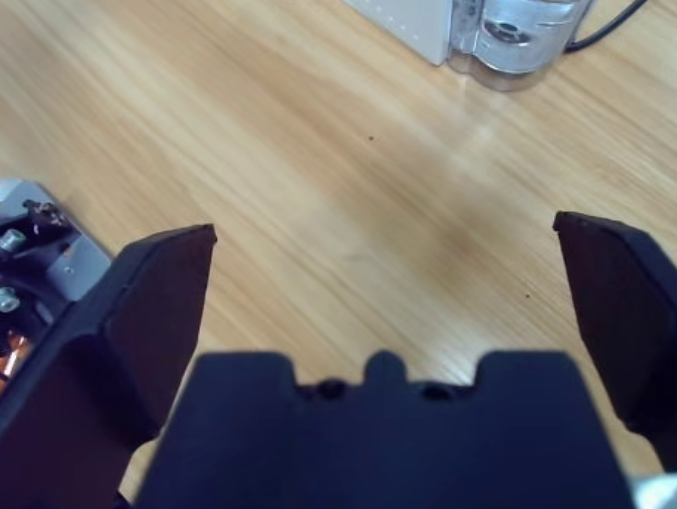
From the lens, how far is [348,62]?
0.341 m

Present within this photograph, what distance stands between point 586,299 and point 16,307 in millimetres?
357

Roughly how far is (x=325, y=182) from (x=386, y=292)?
0.093 meters

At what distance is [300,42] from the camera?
35.1cm

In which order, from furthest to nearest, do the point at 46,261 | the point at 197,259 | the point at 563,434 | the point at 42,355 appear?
the point at 46,261 → the point at 197,259 → the point at 42,355 → the point at 563,434

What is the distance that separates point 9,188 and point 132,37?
0.156 m

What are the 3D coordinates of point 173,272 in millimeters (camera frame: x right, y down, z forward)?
(-36, 4, 100)

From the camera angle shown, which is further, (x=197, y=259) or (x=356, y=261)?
(x=356, y=261)

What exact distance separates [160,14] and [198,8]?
0.033 meters

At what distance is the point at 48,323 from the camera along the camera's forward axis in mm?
340

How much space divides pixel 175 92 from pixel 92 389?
1.100 ft

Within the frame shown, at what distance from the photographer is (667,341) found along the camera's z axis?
6.8cm

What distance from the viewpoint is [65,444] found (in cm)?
7.2

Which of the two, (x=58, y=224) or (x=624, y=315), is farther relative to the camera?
(x=58, y=224)

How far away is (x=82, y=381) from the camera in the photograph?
0.076m

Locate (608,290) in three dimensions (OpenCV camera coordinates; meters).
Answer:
(0.058, 0.008, 0.089)

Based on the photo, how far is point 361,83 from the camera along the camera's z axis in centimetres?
33.7

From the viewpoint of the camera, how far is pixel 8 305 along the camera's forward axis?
318 mm

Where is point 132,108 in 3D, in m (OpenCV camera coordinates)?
(-0.164, -0.117, 0.368)

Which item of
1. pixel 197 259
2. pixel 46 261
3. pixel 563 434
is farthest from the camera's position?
pixel 46 261

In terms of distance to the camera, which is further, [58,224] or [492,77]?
[58,224]

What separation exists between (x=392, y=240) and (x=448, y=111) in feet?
0.349

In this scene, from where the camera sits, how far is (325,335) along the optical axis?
31.1cm
